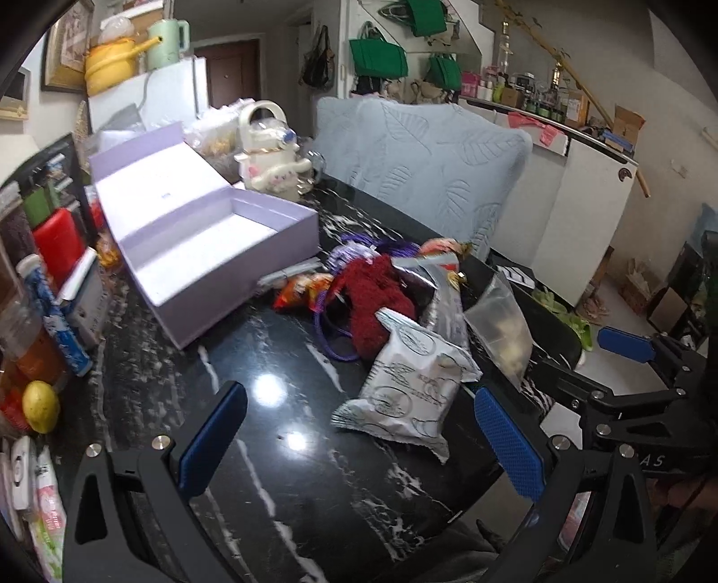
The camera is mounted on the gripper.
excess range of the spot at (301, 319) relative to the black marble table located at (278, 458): 10.1 centimeters.
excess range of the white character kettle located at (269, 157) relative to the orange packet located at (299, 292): 10.5 centimeters.
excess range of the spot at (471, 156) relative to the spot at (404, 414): 28.9 centimeters.
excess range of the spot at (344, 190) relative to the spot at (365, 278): 30.6 centimeters.
